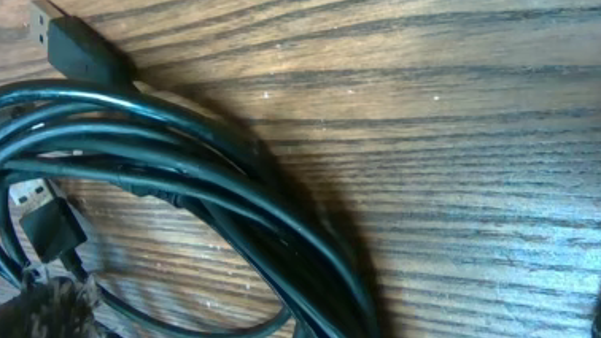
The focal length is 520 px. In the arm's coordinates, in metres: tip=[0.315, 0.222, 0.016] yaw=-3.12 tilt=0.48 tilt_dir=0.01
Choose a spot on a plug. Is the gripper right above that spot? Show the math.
Plug: pixel (85, 57)
Where the gripper would land: (399, 234)
Error right in the image ≈ -0.087 m
Error up in the image ≈ 0.030 m
Image right, in the arm's axes = (cos(yaw), sin(yaw)) = (cos(-3.12), sin(-3.12)) = (-1.000, -0.022)
Image up, in the arm's axes = (-sin(yaw), cos(yaw)) = (0.022, -1.000)
Move = error right * image right + error up * image up = -0.087 * (-1.000, -0.022) + 0.030 * (0.022, -1.000) = (0.088, -0.028) m
Goal = tip + move = (0.315, 0.222) + (0.088, -0.028) = (0.403, 0.194) m
Length of the move = sqrt(0.088^2 + (-0.028)^2) = 0.092 m
Lined up (within 0.02 m)? 0.092 >= 0.02, so no
